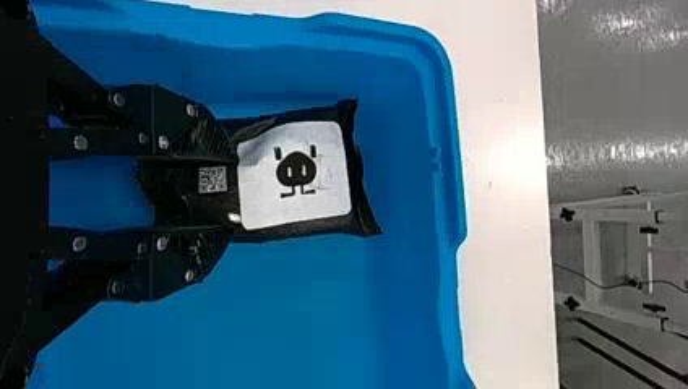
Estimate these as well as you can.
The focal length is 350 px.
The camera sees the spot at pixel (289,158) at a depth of 19.6 cm.
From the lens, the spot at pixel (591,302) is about 99.9 cm away.
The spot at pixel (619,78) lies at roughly 182.5 cm from the camera.
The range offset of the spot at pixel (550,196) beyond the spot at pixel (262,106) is 135.5 cm.
